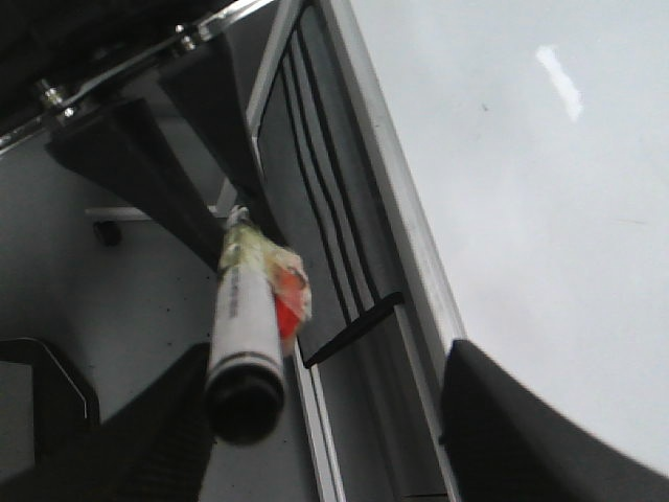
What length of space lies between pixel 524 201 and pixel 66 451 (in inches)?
13.13

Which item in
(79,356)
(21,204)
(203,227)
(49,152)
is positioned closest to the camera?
(49,152)

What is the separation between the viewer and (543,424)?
3.18 inches

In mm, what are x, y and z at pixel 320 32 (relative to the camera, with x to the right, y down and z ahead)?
(-22, -247, 613)

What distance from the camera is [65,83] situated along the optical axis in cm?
14.1

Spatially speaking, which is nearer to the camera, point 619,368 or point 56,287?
point 619,368

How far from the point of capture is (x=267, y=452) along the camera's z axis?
1071 millimetres

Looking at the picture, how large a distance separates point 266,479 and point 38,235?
0.700 m

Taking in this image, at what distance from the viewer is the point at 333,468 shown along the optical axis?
685 mm

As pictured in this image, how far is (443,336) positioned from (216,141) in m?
0.257

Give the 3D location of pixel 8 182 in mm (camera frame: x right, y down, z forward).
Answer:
(-718, -125, 1124)

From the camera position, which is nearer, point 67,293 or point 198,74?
point 198,74

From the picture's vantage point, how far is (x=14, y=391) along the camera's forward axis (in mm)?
884

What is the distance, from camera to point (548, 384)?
326 mm

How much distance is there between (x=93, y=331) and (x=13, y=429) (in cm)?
24.5

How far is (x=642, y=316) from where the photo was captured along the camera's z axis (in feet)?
0.997

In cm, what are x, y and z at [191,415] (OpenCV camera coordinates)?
(-2.6, 3.1, 9.0)

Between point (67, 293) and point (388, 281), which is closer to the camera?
point (388, 281)

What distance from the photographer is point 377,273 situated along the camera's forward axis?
511 millimetres

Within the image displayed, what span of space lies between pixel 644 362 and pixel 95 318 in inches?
40.66

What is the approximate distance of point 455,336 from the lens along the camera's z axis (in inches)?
14.24

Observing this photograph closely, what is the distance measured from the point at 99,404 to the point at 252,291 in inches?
40.74

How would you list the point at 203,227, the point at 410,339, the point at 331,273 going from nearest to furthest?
1. the point at 203,227
2. the point at 410,339
3. the point at 331,273
